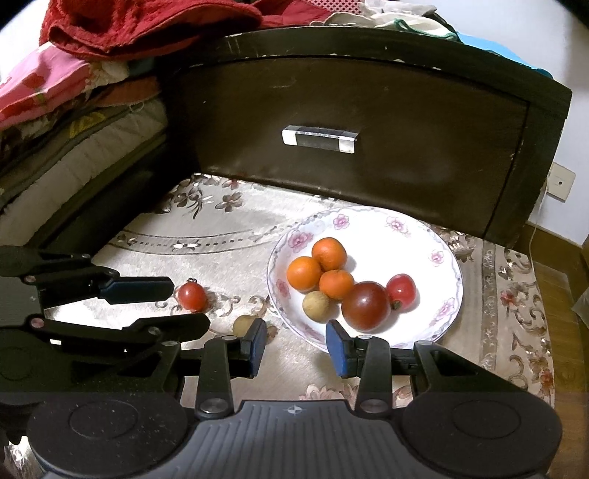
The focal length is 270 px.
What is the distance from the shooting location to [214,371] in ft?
0.23

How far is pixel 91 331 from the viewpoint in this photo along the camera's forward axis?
94mm

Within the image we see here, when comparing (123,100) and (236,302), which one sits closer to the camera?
(236,302)

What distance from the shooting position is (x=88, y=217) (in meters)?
0.31

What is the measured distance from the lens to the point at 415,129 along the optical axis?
0.24 meters

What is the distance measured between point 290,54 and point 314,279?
243 mm

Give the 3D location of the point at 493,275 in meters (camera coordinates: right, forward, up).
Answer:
(0.225, 0.252, -0.018)

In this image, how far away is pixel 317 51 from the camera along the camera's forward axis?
0.733ft

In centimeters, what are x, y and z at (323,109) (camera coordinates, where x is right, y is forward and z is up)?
(3.0, 27.6, 17.0)

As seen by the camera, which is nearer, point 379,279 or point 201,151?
point 379,279

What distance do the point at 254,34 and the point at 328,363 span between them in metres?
0.35

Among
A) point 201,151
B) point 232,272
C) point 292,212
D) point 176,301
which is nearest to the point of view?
point 176,301

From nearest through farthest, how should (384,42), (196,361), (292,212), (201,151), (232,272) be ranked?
1. (196,361)
2. (384,42)
3. (232,272)
4. (292,212)
5. (201,151)

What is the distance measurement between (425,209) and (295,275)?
0.18 metres

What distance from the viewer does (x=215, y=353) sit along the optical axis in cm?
8.2

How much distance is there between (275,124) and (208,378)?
0.32 metres

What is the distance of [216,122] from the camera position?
34.8 centimetres

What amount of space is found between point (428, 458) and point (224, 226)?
337 mm

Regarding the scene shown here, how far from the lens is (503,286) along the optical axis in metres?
0.24

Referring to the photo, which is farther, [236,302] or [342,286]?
[236,302]

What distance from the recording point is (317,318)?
22.2 centimetres

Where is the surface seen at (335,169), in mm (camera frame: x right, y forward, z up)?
(48, 326, 113)

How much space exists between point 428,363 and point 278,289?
0.571 ft
